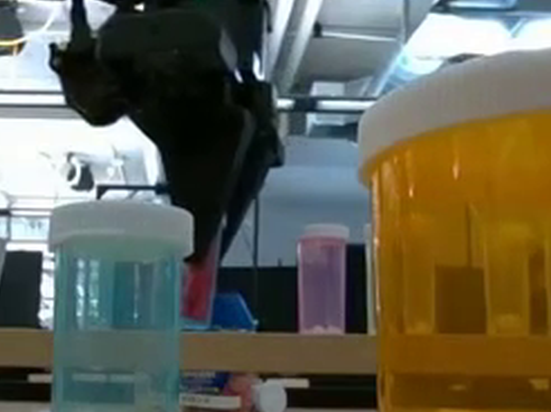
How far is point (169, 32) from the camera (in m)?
0.300
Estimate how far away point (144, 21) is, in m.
0.303
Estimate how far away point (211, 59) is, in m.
0.294
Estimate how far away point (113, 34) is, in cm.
30.6
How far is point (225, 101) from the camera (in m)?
0.338
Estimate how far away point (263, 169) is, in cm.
40.8
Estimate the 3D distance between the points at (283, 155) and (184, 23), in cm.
16.7
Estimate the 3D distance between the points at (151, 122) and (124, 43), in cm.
5.1
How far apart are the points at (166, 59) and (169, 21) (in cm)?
1.6
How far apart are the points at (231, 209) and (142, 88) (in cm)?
8.3
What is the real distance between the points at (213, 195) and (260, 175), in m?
0.061
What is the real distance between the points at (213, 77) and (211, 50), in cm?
4.7
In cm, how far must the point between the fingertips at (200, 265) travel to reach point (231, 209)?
3.9
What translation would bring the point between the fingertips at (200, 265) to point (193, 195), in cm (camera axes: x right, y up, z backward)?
-0.4, 3.3, 2.4
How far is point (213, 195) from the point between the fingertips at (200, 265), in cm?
4.3
